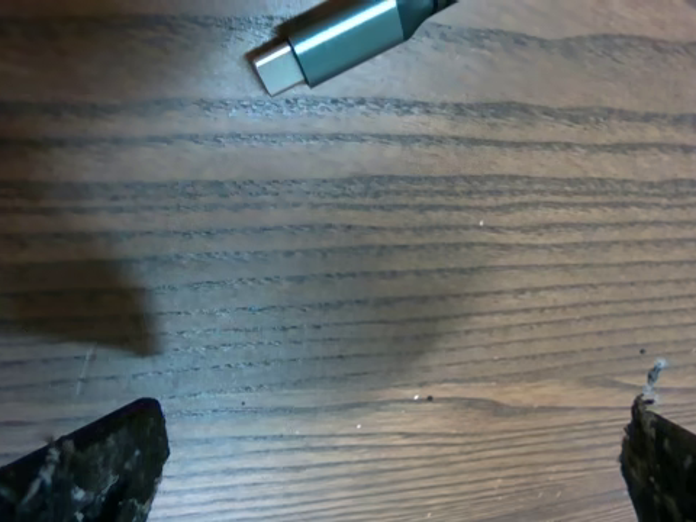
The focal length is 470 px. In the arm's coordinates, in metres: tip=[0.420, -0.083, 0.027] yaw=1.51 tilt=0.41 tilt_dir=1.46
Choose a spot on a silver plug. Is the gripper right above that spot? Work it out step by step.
Silver plug: pixel (334, 35)
Spot straight below the gripper: (343, 332)
Gap right in the image ≈ 0.000 m
Gap up in the image ≈ 0.071 m
Image right, in the arm's axes = (cos(yaw), sin(yaw)) = (cos(1.51), sin(1.51)) = (0.061, 0.998)
Image up, in the arm's axes = (-sin(yaw), cos(yaw)) = (-0.998, 0.061)
Move = gap right * image right + gap up * image up = 0.000 * (0.061, 0.998) + 0.071 * (-0.998, 0.061) = (-0.071, 0.004) m
Goal = tip + move = (0.420, -0.083) + (-0.071, 0.004) = (0.349, -0.079) m
Length of the move = sqrt((-0.071)^2 + 0.004^2) = 0.071 m
Lined up (within 0.02 m)? 0.071 >= 0.02, so no
